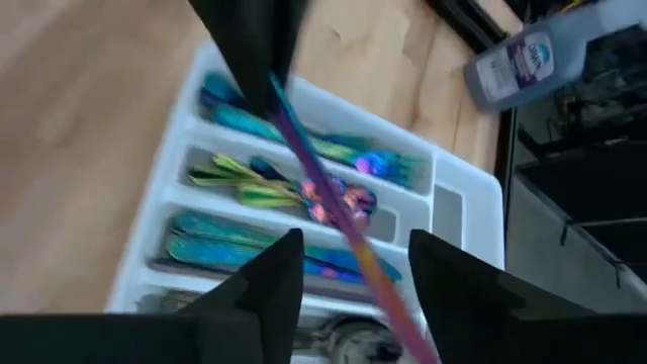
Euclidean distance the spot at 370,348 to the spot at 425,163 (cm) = 19.9
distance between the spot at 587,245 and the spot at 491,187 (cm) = 304.4
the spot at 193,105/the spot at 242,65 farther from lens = spot at 193,105
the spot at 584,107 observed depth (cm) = 286.9
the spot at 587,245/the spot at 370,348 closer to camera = spot at 370,348
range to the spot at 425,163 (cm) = 36.7
